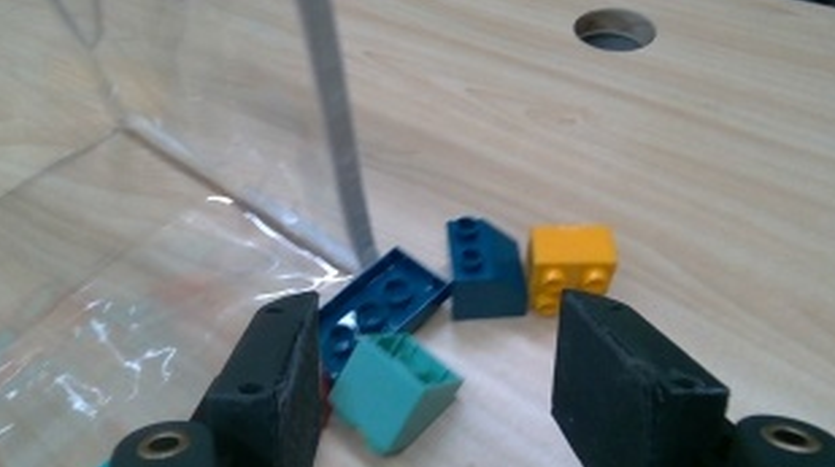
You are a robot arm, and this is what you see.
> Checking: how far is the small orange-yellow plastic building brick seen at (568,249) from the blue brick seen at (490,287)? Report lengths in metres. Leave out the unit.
0.033
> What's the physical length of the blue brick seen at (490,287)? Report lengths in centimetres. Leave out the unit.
4.0
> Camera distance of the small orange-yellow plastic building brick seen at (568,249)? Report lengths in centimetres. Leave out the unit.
22.5
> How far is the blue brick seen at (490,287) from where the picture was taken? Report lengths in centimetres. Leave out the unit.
23.0
